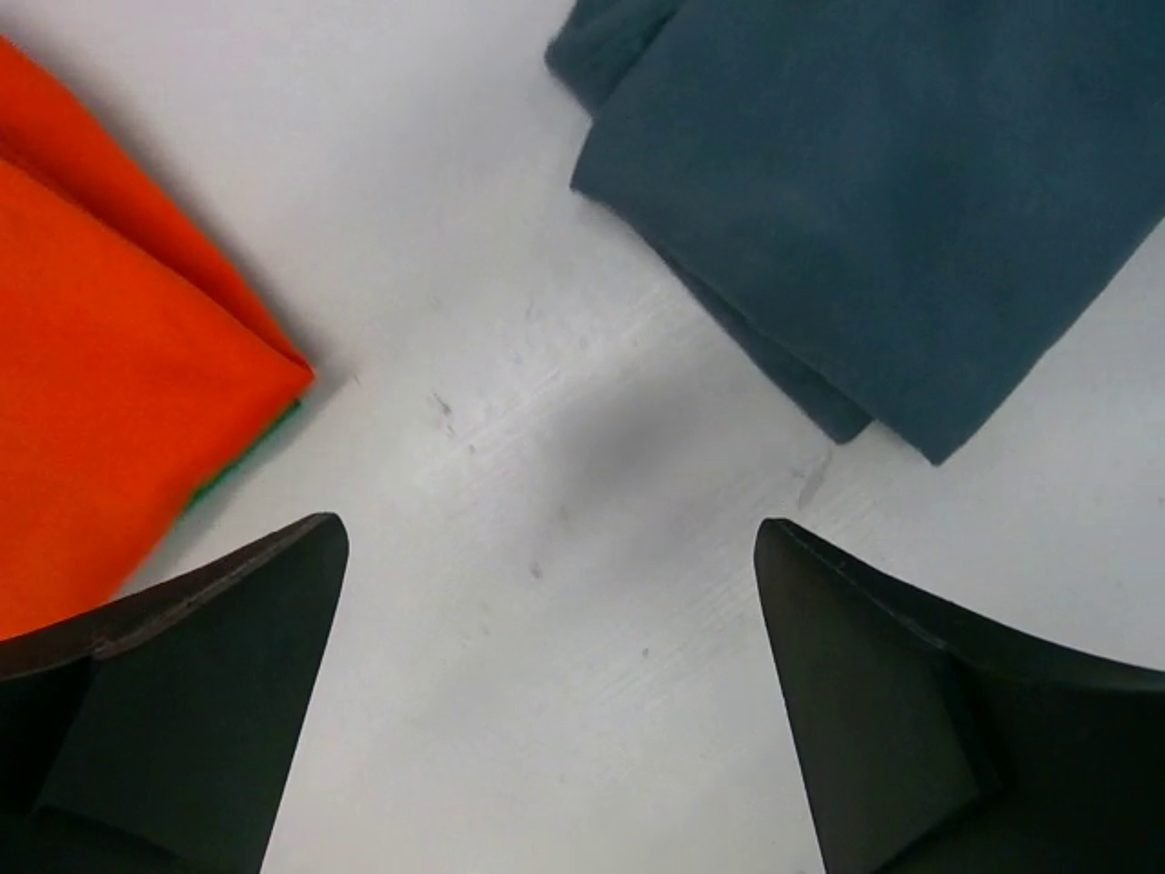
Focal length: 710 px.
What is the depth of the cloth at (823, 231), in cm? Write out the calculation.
Real size ≈ 19.4 cm
Endpoints: (638, 231), (1151, 231)
Apparent size = 1151 − 638 = 513 px
Distance from the camera = focal length × real size ÷ apparent size = 710 × 19.4 ÷ 513 = 26.8 cm
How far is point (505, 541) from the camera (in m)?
0.330
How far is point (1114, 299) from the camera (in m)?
0.297
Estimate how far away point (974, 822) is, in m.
0.071
